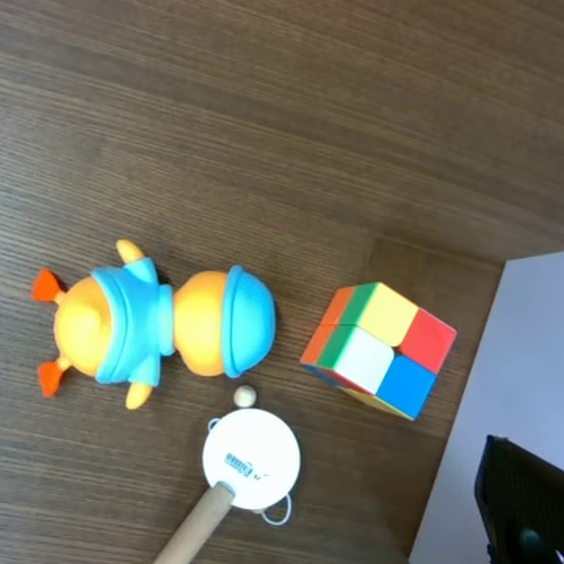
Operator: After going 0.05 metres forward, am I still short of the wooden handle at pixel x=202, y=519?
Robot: Yes
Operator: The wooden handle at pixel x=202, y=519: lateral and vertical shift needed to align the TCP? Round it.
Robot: 0.02 metres to the left / 0.15 metres down
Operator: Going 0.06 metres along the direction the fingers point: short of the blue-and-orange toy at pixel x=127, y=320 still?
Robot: Yes
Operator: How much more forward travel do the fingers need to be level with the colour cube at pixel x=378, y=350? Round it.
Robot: About 0.13 metres
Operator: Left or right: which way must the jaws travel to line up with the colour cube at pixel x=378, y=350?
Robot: Right
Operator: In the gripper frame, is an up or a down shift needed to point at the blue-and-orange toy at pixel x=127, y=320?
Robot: Down
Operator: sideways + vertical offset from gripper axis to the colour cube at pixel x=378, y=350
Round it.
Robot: 0.07 metres to the right / 0.06 metres down
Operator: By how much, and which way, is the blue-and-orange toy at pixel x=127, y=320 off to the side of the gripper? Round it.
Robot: 0.05 metres to the left
